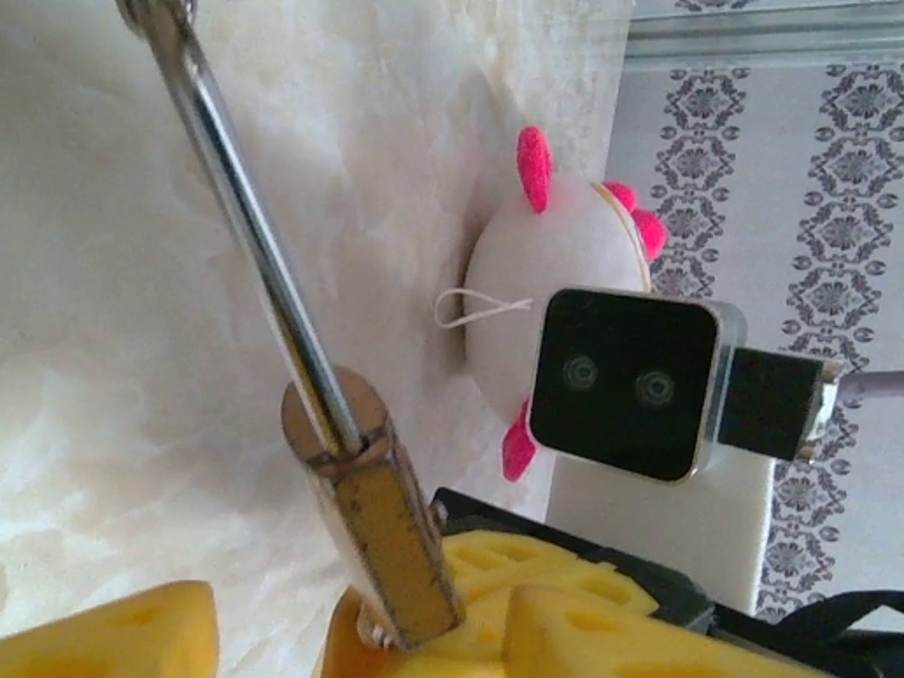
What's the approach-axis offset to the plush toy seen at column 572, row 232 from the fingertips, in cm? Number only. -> 21
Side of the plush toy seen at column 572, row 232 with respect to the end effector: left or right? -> right
